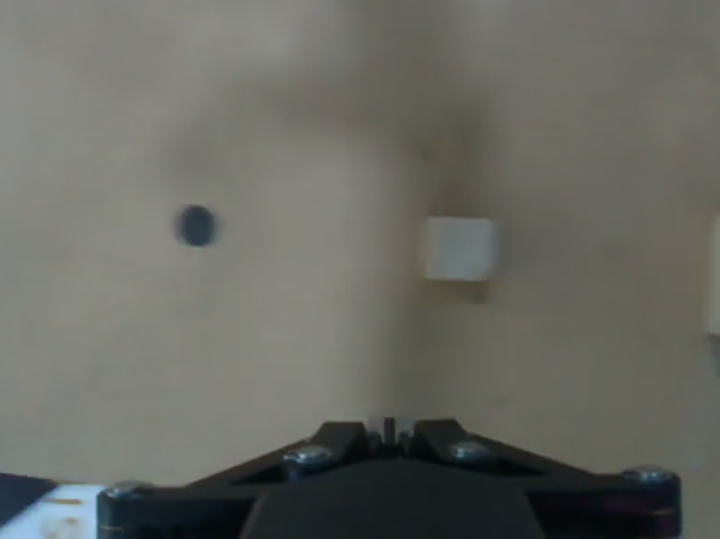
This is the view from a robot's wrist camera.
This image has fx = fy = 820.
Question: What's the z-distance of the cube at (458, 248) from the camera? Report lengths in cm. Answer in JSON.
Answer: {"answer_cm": 39.4}

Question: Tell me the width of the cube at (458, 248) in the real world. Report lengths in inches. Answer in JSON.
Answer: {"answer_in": 1.5}

